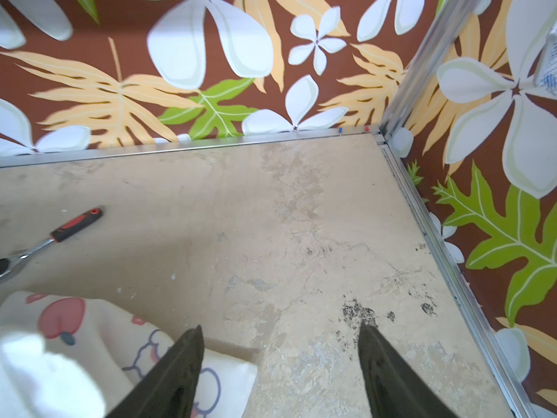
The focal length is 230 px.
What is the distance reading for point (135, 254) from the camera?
35.0cm

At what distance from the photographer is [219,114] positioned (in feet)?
1.49

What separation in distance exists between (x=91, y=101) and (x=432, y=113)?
0.61 metres

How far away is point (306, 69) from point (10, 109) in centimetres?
48.4

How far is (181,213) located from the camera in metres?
0.39

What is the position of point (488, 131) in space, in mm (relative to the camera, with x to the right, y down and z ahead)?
(319, -110, 354)

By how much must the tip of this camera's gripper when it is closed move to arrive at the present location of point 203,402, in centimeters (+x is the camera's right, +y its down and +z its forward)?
(-8.2, 14.6, 15.9)

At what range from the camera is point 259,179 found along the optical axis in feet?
1.42

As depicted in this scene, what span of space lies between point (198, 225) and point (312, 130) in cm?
32.0

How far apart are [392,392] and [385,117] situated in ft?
1.88

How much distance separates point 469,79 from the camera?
14.66 inches

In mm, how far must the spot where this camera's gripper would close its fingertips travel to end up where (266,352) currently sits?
246

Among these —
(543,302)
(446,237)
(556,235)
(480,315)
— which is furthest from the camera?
(446,237)

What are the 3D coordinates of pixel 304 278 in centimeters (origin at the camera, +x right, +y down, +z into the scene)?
(4.0, 9.7, 35.5)

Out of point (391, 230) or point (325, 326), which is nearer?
point (325, 326)

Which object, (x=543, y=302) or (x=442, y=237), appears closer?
(x=543, y=302)

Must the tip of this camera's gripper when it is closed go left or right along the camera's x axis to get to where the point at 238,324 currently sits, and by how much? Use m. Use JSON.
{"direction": "left", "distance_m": 0.054}

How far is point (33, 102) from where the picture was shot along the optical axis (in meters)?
0.37

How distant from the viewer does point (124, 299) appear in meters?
0.32

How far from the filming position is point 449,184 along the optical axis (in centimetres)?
43.3

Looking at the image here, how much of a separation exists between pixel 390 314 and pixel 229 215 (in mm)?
285

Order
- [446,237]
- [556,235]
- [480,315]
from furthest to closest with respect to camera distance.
[446,237] > [480,315] > [556,235]

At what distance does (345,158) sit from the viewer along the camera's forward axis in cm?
47.4

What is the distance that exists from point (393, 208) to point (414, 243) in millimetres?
67

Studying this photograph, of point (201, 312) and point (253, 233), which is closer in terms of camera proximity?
point (201, 312)

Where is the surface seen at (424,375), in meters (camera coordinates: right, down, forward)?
(0.193, 0.205, 0.309)

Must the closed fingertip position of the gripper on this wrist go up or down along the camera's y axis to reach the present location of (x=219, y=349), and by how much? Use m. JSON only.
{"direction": "down", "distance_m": 0.119}
